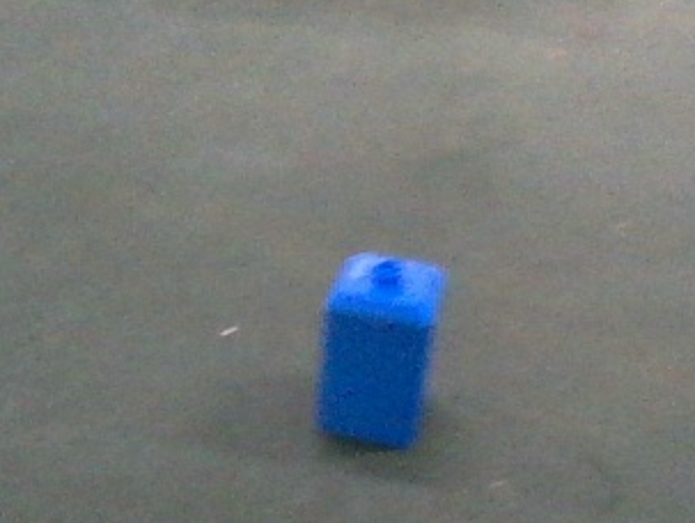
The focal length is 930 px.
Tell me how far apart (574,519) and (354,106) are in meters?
0.50

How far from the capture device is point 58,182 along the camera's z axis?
634 mm

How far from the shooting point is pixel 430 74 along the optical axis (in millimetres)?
904

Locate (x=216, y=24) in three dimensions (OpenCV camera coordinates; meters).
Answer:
(-0.139, -0.249, 1.010)

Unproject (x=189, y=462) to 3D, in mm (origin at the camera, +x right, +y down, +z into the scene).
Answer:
(-69, 87, 393)

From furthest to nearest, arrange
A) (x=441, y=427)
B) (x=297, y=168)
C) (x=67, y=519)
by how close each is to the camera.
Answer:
(x=297, y=168) > (x=441, y=427) > (x=67, y=519)

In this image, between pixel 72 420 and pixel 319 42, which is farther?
pixel 319 42

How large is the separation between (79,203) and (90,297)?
0.12 meters

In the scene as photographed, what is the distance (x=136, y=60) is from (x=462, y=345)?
0.52m

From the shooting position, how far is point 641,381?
1.547 ft

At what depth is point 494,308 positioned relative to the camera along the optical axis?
1.725 ft

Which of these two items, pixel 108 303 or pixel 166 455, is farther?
pixel 108 303

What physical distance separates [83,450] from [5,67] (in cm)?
54.1

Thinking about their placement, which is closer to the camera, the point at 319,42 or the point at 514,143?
the point at 514,143

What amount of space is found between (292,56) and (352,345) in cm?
58.8

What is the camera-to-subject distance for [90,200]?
2.009 ft

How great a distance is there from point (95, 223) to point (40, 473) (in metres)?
0.23

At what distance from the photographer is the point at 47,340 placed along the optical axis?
1.532 ft

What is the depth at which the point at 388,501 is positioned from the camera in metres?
0.38

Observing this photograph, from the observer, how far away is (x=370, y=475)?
39.3cm

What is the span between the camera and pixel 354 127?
0.76 metres

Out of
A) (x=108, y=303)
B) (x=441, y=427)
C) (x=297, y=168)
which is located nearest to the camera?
(x=441, y=427)

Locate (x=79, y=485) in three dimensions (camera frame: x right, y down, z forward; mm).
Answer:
(-112, 93, 376)
